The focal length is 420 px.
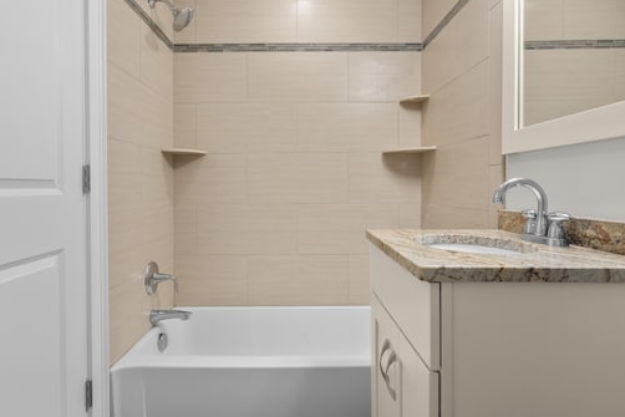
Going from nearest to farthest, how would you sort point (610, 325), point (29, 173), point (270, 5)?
point (610, 325) < point (29, 173) < point (270, 5)

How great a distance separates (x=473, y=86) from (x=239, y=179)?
134cm

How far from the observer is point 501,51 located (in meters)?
1.54

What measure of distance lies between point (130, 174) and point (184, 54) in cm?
97

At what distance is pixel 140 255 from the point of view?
1923 millimetres

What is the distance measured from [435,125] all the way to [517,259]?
1.52 metres

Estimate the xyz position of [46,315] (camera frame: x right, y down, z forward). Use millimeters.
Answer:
(-780, 313, 1232)

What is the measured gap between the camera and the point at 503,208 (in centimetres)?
156

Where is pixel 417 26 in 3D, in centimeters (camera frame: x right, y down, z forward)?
(61, -106, 245)

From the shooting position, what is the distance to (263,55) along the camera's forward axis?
7.91 ft

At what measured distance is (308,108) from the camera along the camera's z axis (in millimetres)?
2449

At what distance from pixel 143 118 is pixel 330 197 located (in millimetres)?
1107

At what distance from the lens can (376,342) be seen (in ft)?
4.38

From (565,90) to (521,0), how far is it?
0.41 m

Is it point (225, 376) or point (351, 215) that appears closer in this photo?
point (225, 376)

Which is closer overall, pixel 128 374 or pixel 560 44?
pixel 560 44

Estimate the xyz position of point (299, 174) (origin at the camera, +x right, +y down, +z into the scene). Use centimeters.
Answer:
(-8, -20, 247)

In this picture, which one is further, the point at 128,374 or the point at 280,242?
the point at 280,242

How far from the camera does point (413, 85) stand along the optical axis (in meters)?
2.48

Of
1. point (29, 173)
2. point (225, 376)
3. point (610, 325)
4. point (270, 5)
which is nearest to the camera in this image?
point (610, 325)

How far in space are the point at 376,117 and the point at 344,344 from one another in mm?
1323

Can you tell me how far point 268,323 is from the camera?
8.10ft

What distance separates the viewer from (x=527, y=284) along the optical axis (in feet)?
2.55
